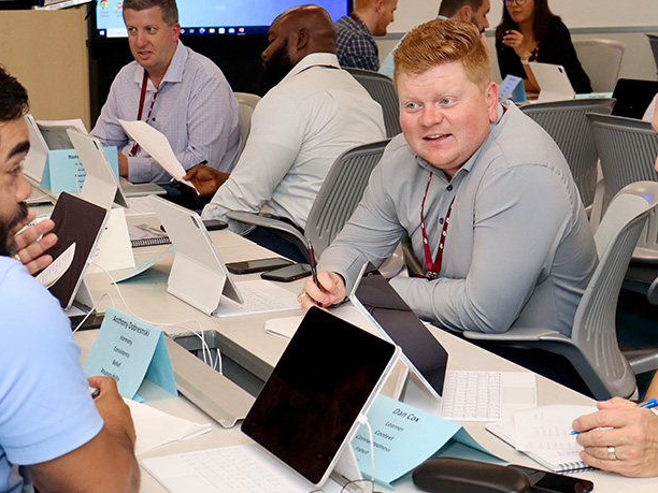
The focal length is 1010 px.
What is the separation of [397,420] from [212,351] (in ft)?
2.50

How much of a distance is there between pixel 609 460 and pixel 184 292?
3.99 ft

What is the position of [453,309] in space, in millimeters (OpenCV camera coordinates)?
(289, 148, 2331)

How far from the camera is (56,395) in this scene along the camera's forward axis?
1.22 m

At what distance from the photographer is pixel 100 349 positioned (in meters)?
1.88

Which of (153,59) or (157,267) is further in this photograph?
(153,59)

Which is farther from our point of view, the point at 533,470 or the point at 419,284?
the point at 419,284

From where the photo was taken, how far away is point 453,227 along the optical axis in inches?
97.5

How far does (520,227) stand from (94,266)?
110 cm

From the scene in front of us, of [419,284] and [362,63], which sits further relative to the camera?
[362,63]

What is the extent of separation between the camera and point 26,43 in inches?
184

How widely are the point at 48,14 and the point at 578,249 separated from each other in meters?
3.18

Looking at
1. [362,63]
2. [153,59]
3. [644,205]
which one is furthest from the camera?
[362,63]

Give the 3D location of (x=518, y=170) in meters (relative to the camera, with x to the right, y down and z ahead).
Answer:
(0.44, -0.18, 2.32)

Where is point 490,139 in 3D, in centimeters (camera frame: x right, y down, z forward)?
(39, -26, 243)

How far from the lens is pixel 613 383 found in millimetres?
2410

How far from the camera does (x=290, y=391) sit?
4.99ft

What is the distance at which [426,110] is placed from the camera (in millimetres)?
2388

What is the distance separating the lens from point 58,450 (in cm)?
123

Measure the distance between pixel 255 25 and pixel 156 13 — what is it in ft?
10.5

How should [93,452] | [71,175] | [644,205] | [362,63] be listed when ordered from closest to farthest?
[93,452]
[644,205]
[71,175]
[362,63]

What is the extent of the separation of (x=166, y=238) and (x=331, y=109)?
0.90 metres

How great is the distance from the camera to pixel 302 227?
11.8 feet
